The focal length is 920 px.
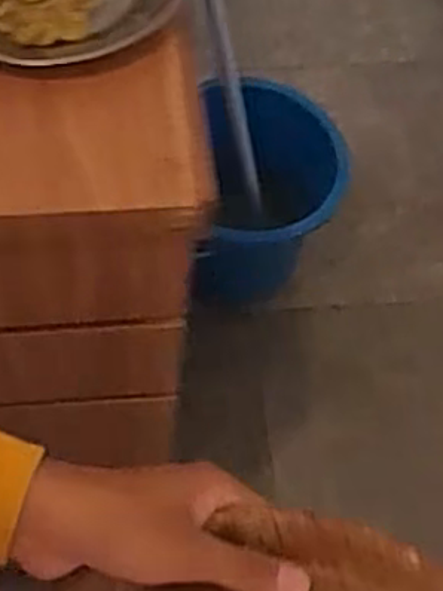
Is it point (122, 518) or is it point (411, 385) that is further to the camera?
point (411, 385)

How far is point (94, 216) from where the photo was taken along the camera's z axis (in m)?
0.620

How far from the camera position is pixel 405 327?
5.678 ft

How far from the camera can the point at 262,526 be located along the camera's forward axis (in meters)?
0.466

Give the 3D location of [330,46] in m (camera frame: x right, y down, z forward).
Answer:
(0.247, -0.562, 2.045)

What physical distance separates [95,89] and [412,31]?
1582 millimetres

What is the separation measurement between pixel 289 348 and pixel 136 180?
111.5cm

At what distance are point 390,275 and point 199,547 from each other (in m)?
1.391

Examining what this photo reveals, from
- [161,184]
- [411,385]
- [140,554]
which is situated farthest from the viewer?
[411,385]

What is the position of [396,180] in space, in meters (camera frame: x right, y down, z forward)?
(0.360, -0.241, 1.914)

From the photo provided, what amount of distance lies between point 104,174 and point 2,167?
7.3cm

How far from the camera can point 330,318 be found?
173.1 cm

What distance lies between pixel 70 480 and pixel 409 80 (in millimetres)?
1754

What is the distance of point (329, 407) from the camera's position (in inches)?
66.14

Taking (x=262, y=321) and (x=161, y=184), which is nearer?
(x=161, y=184)

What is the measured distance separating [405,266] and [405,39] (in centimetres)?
58.8

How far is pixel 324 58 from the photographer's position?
6.676 ft

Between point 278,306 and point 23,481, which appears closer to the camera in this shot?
point 23,481

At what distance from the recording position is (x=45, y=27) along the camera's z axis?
68.4cm

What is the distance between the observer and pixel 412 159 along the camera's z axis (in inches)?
76.51

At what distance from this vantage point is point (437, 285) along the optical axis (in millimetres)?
1767

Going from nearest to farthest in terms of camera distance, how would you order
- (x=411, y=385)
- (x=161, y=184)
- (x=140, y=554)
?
1. (x=140, y=554)
2. (x=161, y=184)
3. (x=411, y=385)

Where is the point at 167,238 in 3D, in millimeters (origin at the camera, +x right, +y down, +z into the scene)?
(-38, -41, 648)
